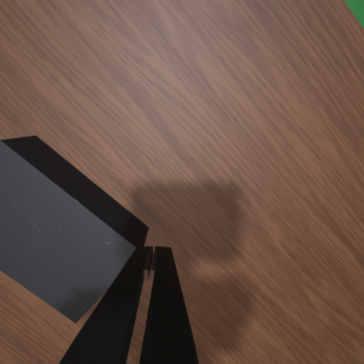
Which is farther away in this picture, the point at x=30, y=135 or the block at x=45, y=225? -> The point at x=30, y=135.
From this vantage point, how far off is the point at x=215, y=272? -> Approximately 18.7 centimetres.
Please identify which of the point at x=124, y=122 and the point at x=352, y=362 is nearest the camera. -> The point at x=124, y=122.
Say the depth of the point at x=275, y=273. -> Approximately 18.8 centimetres.
If I'm looking through this camera, how far away is the point at x=190, y=282? -> Approximately 18.8 centimetres.
From this vantage point, how far off is the point at x=201, y=121? -> Approximately 16.5 centimetres.
Give an estimate of the distance between the block at x=45, y=225 and the point at x=124, y=122. -> Approximately 7.0 centimetres.
